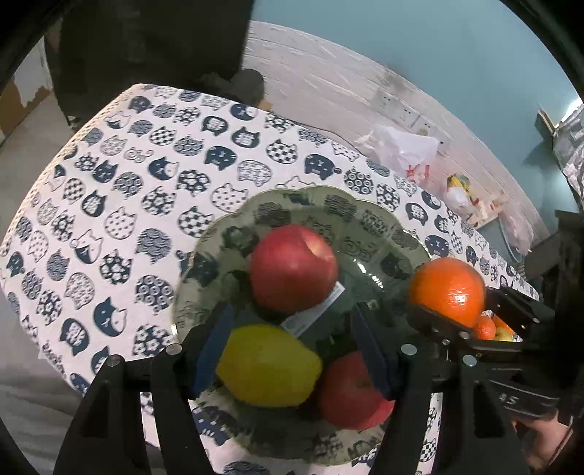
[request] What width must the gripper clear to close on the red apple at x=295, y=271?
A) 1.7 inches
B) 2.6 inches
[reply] B
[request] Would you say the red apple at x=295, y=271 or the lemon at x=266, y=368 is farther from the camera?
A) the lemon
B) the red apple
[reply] B
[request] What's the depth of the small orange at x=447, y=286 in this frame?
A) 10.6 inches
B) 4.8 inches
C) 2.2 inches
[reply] B
